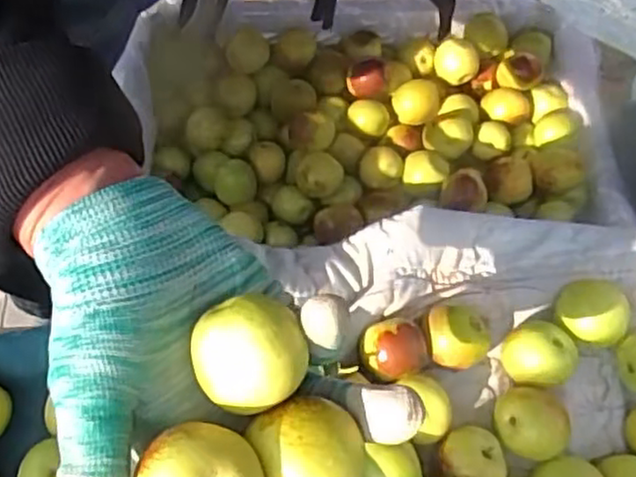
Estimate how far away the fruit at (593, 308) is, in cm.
38.1
